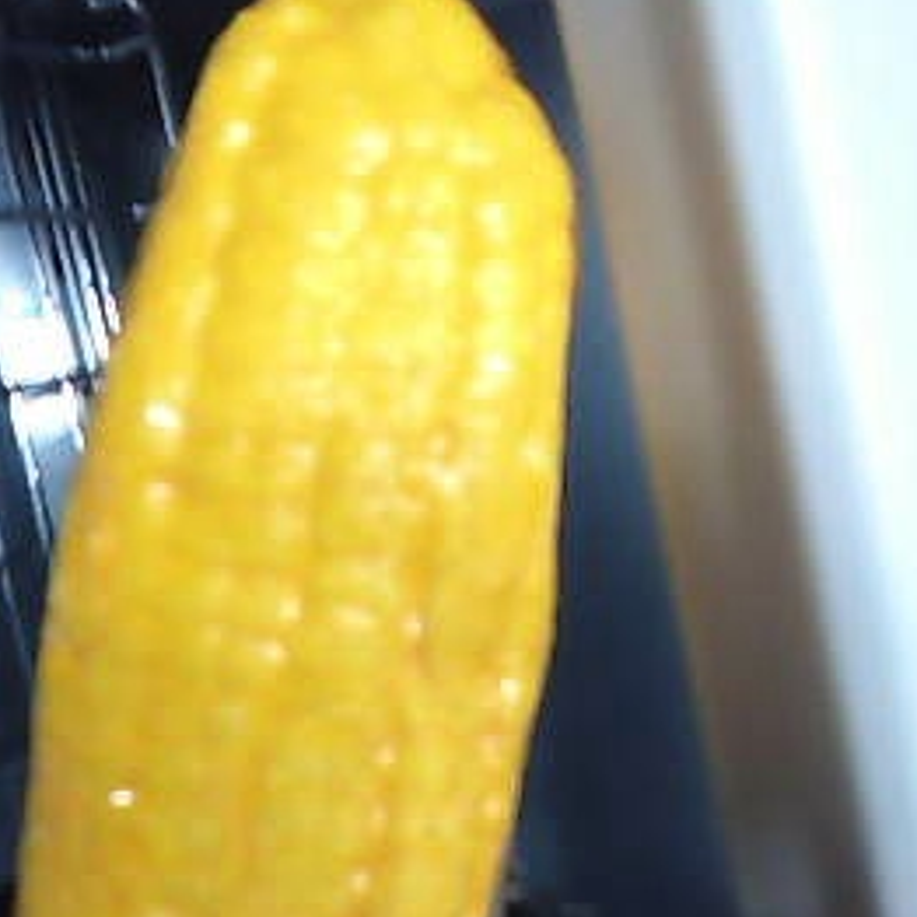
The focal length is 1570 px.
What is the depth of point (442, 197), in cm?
10.3
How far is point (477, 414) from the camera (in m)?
0.104
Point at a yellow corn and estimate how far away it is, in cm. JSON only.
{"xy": [302, 596], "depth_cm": 10.3}
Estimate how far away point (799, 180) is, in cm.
9.9
